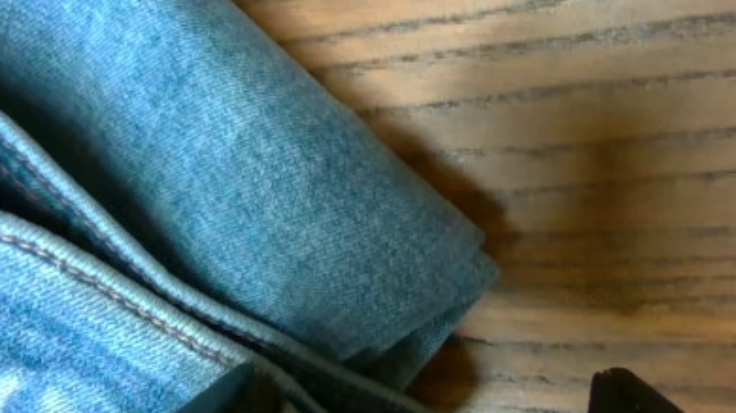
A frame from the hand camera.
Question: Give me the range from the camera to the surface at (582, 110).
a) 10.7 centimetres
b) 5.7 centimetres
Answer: a)

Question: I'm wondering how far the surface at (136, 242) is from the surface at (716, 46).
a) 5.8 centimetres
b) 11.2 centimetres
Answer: b)

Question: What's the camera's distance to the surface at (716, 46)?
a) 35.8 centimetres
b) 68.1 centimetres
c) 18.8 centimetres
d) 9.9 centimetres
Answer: d)

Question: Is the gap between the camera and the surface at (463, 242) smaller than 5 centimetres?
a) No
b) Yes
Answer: a)

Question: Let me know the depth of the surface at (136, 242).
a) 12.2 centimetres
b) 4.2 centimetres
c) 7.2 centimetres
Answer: a)

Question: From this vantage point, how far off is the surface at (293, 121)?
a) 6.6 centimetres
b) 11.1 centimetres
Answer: b)

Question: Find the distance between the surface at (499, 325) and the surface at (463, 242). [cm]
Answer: 2.0 centimetres.

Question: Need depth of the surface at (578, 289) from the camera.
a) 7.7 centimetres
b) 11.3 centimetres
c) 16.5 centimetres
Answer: b)

